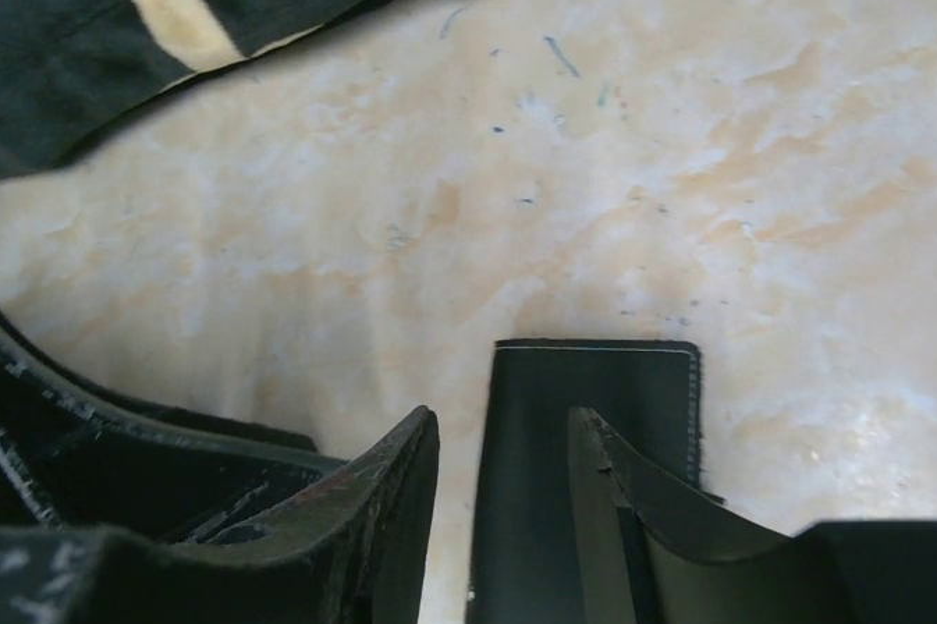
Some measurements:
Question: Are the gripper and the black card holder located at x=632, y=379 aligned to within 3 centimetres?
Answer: No.

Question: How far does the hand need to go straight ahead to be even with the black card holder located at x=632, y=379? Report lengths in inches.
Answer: To be level with the black card holder located at x=632, y=379, the gripper must still advance 1.5 inches.

